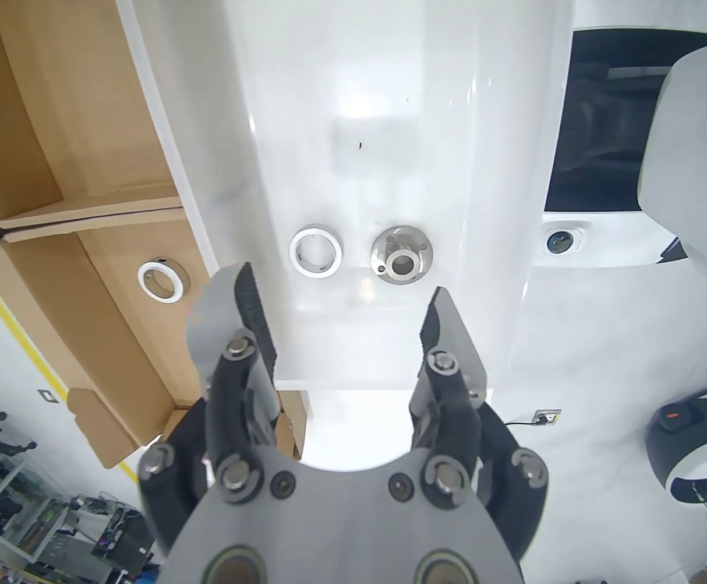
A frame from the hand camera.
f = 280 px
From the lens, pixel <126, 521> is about 96 in away.
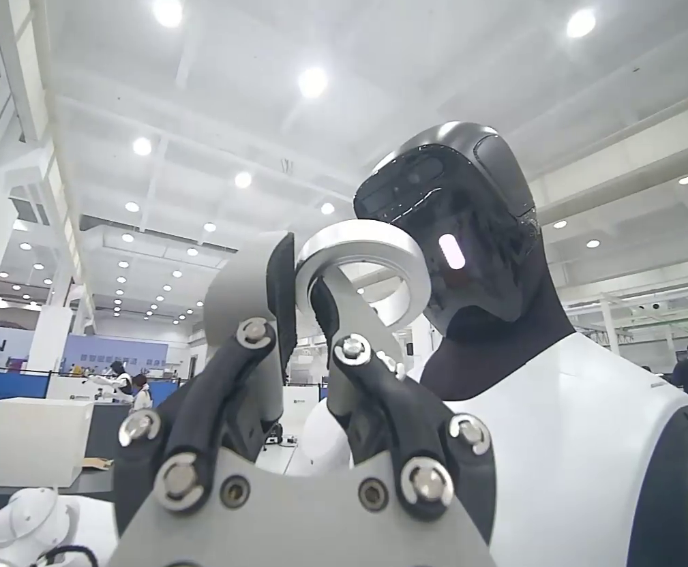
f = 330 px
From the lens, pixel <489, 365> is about 13 in away.
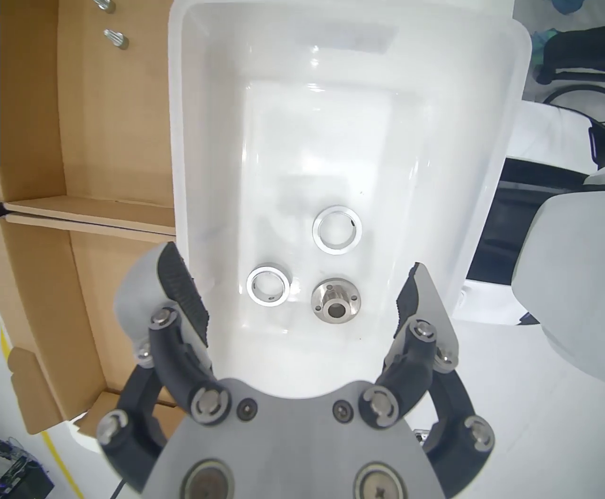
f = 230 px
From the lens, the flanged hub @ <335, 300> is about 9 in away.
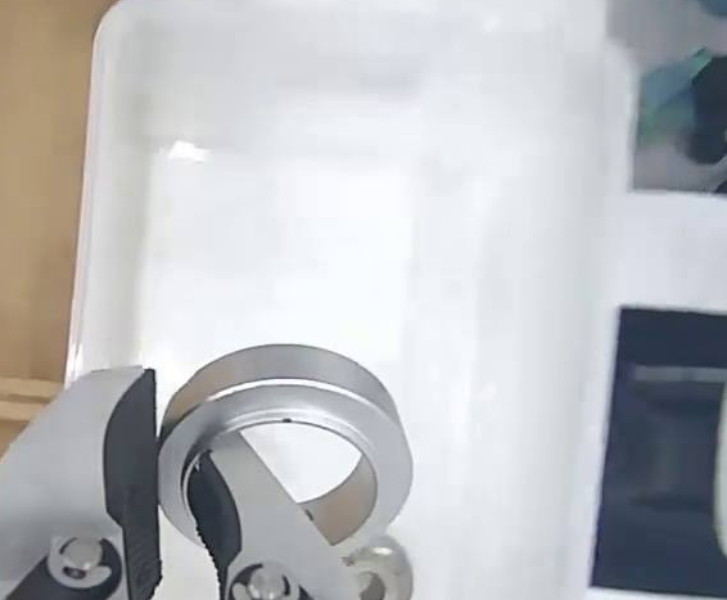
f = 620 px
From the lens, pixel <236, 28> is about 10 in away.
